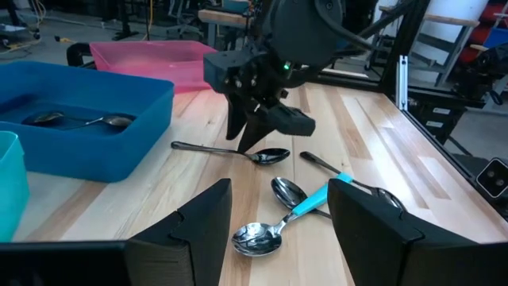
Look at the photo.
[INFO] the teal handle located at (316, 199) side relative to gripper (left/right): right
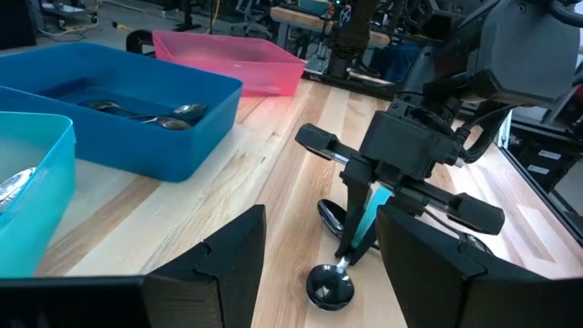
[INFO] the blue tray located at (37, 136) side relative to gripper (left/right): left
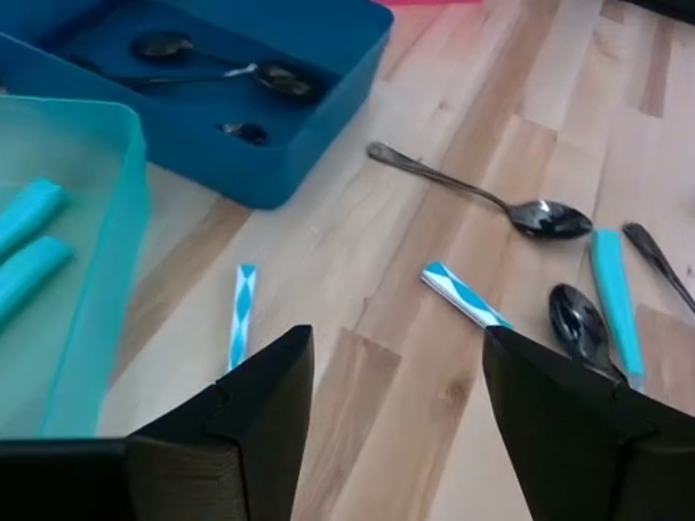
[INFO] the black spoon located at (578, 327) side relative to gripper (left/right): right
